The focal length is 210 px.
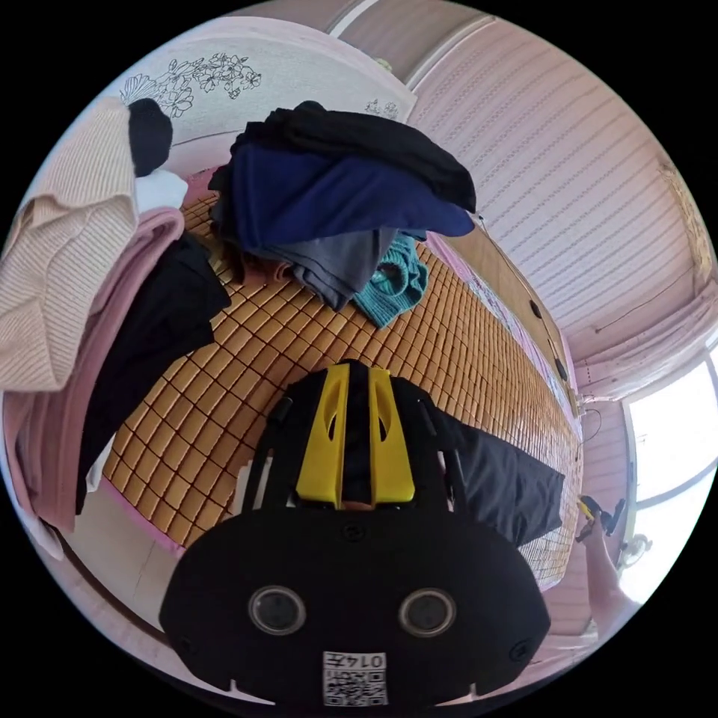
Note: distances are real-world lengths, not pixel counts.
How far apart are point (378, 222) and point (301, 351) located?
0.229m

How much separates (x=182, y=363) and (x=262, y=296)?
17.7 centimetres

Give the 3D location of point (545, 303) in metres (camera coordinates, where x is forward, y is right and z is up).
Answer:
(1.589, 1.864, 0.636)

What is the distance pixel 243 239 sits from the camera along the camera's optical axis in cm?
20.2

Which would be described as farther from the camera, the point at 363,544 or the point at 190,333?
the point at 190,333

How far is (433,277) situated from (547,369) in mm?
959

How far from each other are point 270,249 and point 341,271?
4.61 inches

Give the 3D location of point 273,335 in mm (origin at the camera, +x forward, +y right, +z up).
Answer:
(325, -145, 50)

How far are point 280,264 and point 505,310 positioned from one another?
1.038 meters

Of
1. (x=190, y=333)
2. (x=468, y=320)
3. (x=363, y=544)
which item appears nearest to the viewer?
(x=363, y=544)

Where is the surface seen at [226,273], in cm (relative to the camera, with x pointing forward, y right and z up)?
(31.7, -24.6, 16.9)

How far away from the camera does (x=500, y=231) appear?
1386mm

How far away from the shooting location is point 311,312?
37.4 centimetres

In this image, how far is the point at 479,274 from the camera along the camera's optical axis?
2.876ft

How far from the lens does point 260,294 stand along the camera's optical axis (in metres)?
0.341

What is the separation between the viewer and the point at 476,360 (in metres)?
0.567

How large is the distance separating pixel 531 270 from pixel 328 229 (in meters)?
2.168

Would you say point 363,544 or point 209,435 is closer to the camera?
point 363,544

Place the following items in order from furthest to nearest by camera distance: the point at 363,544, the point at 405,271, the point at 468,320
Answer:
the point at 468,320 > the point at 405,271 > the point at 363,544

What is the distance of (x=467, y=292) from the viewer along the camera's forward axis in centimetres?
70.8

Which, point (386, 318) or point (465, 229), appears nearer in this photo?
point (465, 229)

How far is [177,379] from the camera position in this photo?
0.771 ft

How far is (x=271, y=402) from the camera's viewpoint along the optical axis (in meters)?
0.284
